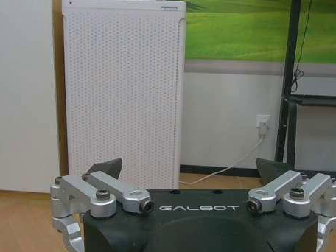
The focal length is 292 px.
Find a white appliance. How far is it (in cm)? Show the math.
Position in the image: (124, 93)
Opposite edges: (66, 93), (182, 94)
Span in the image = sqrt((182 - 66)^2 + (94 - 93)^2) = 116 px
Real span: about 54.7 cm
Distance from the camera = focal length * real span / span in the image = 292 * 54.7 / 116 = 137.7 cm
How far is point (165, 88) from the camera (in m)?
1.327
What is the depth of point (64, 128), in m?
1.471
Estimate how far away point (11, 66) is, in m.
1.375
